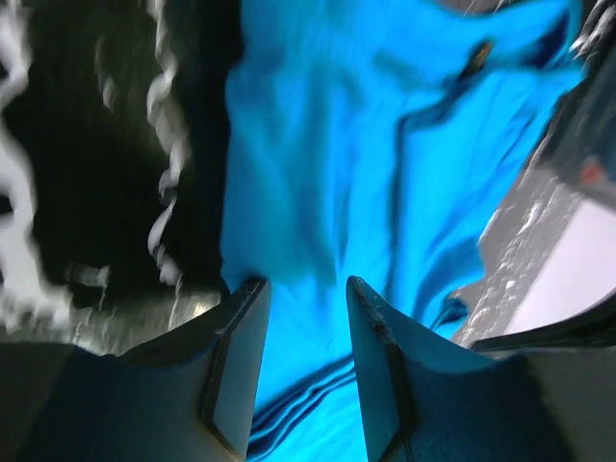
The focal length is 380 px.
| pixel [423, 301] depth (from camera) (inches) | 9 |
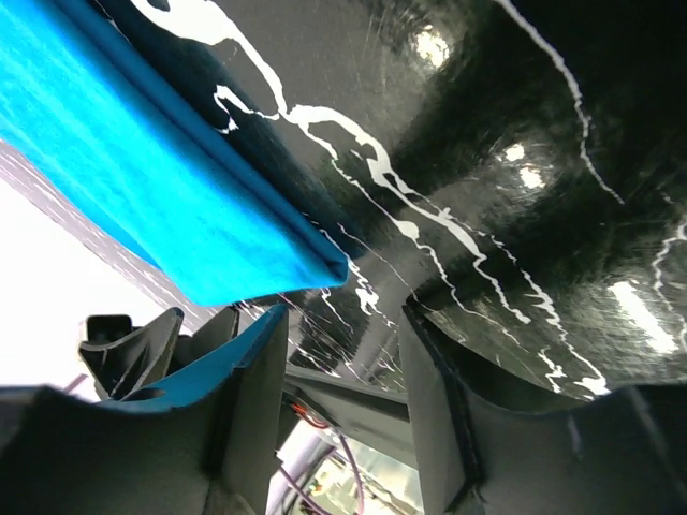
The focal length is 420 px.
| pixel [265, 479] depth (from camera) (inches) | 4 |
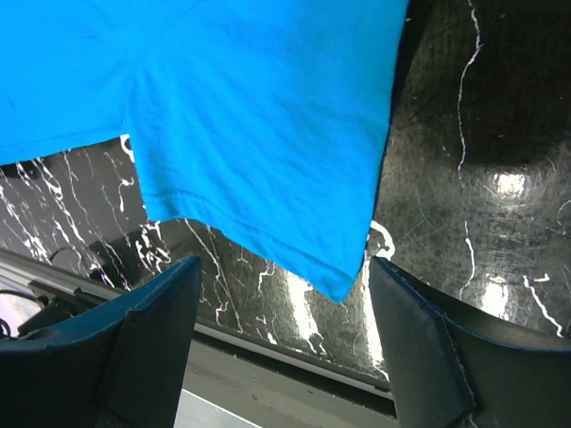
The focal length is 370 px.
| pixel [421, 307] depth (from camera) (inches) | 4 |
